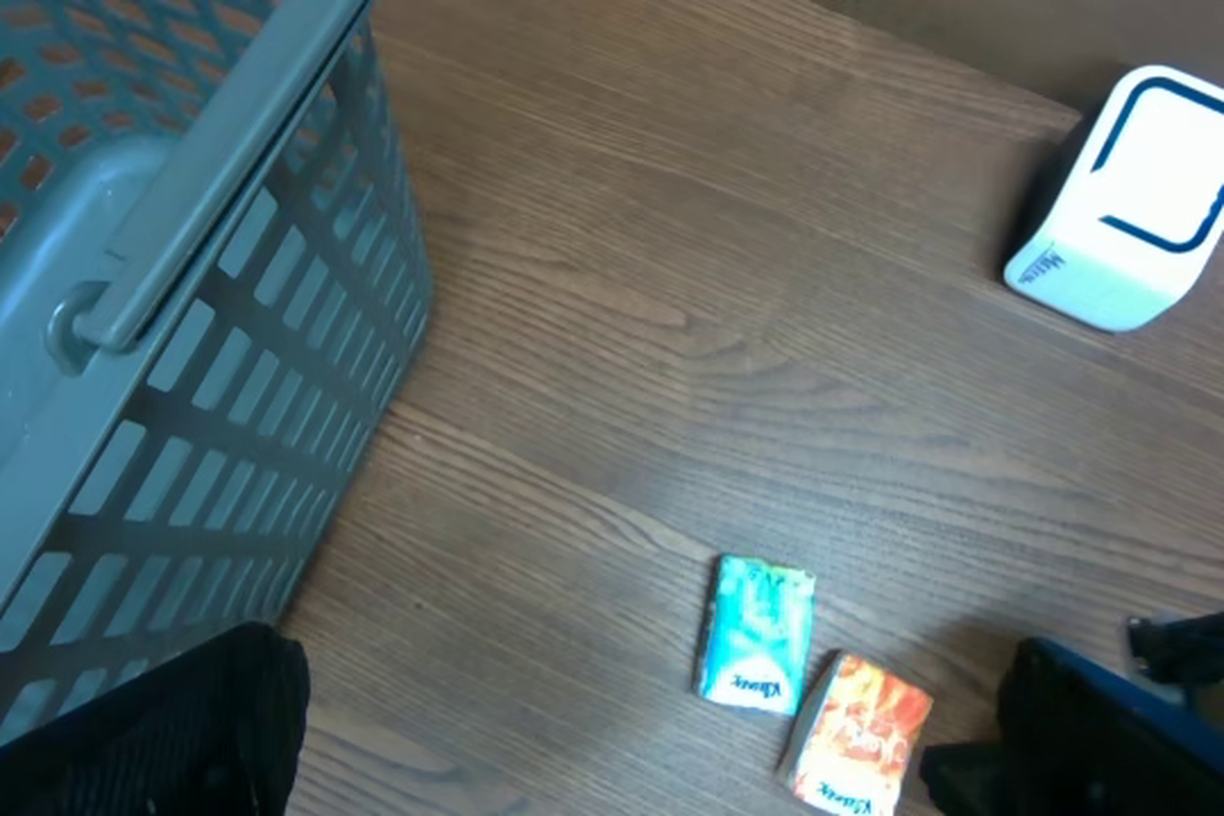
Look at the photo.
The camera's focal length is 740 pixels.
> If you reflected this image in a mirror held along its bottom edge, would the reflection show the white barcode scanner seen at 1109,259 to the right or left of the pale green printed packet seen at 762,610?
right
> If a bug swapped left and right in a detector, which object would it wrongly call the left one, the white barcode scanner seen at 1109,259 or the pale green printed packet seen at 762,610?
the white barcode scanner
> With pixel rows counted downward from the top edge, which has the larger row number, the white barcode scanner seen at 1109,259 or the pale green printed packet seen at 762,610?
the pale green printed packet
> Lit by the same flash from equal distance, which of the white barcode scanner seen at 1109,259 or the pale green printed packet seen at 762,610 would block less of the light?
the pale green printed packet
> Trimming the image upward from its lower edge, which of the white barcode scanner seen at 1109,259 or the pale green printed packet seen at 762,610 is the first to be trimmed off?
the pale green printed packet
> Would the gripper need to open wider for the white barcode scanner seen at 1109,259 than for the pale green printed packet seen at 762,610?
yes
